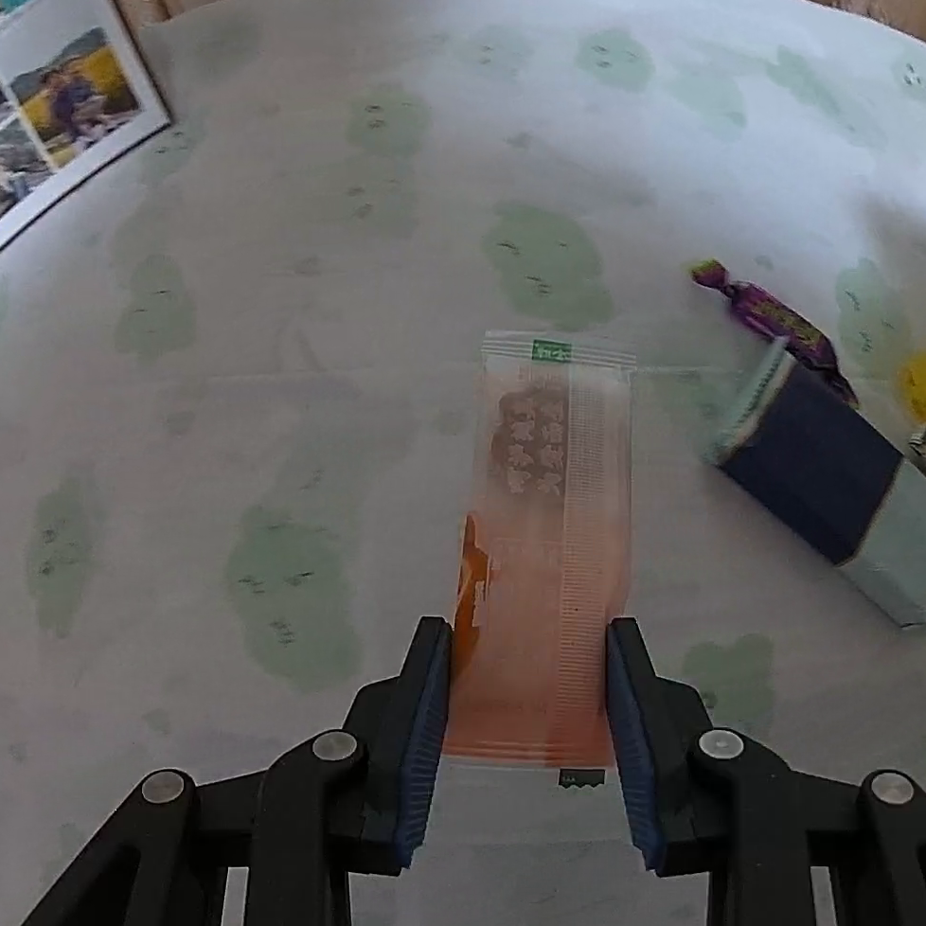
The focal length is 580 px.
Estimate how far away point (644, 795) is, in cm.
7.2
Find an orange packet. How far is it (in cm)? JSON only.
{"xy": [544, 567], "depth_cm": 12.4}
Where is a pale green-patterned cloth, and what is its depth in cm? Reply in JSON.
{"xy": [155, 498], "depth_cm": 20.3}
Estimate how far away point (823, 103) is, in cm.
26.8
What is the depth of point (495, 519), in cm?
13.2
